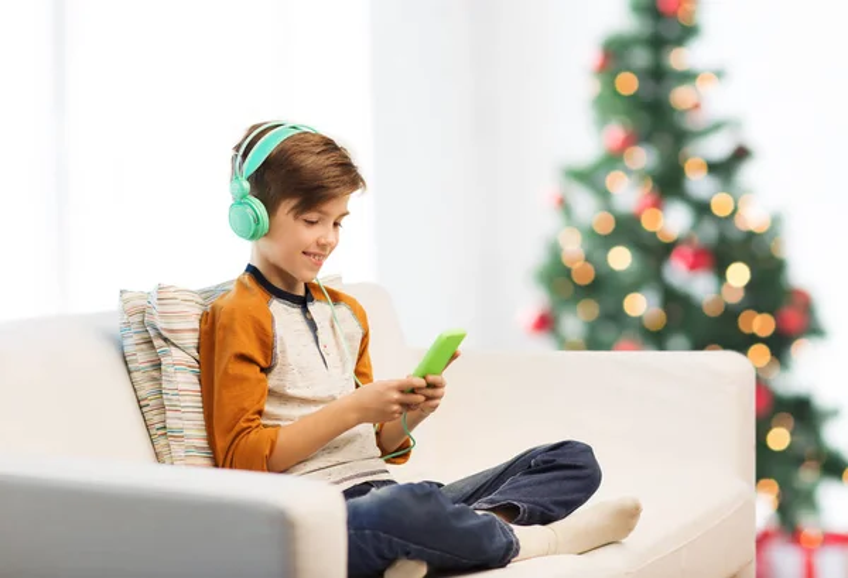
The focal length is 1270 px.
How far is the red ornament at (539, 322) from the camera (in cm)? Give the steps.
Opposite edges: (527, 326), (554, 326)
Physical size: about 8.3 cm
Apparent size = 554 - 527 = 27 px
Distance = focal length * physical size / apparent size = 1270 * 8.3 / 27 = 390.4 cm
